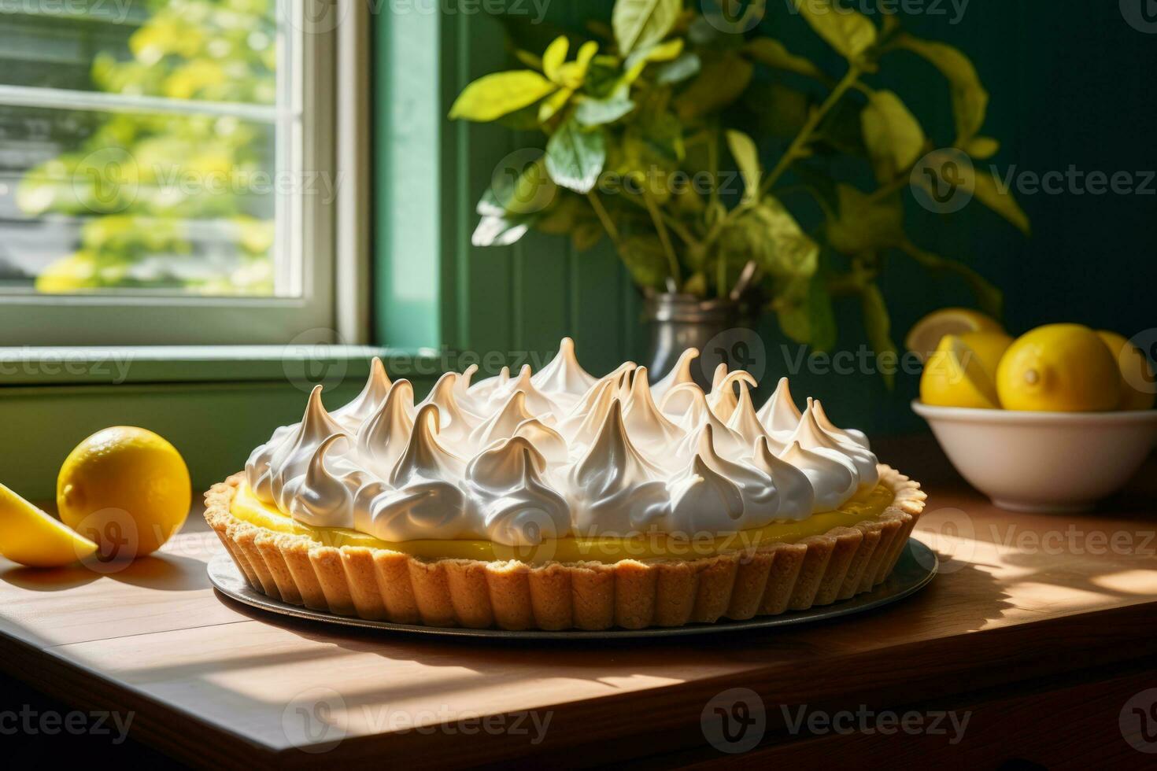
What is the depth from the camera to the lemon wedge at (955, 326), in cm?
146.9
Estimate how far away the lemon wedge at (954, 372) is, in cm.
137.2
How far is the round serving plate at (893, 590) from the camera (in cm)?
107.8
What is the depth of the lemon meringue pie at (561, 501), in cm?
105.9
